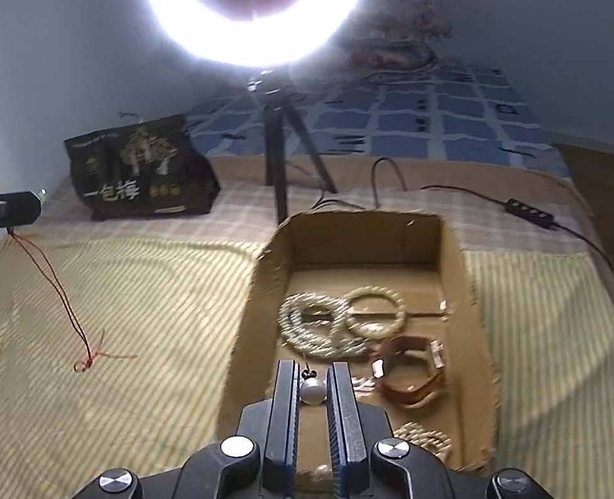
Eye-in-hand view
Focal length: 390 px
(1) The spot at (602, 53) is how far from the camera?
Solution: 115.3 cm
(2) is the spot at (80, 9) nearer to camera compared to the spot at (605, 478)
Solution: No
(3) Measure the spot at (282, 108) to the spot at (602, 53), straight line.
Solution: 159.5 cm
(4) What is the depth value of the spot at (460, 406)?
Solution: 26.4 cm
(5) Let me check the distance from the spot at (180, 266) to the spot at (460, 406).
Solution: 34.5 cm
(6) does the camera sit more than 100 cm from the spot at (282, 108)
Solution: No
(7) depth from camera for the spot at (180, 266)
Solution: 45.5 cm
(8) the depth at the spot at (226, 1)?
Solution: 39.4 cm
